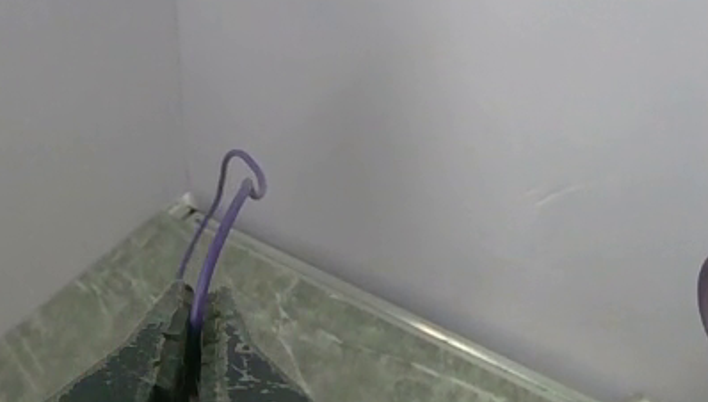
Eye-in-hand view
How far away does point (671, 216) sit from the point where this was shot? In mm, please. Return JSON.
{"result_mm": 732}
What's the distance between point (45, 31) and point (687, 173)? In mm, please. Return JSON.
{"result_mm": 607}
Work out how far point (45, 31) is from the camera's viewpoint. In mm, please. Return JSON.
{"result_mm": 731}
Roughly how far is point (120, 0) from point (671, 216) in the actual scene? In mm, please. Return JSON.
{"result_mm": 585}
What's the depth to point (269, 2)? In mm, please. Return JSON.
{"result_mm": 821}
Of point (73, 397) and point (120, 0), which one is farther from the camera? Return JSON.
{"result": "point (120, 0)"}
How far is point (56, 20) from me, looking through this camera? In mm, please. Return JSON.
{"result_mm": 738}
